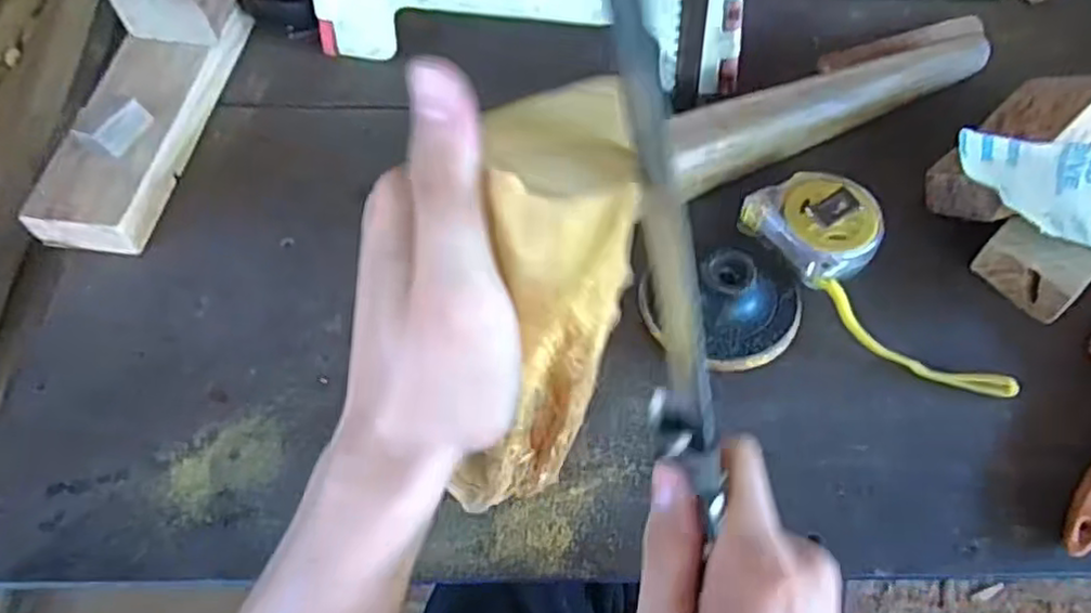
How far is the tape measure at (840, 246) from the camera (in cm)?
41.8
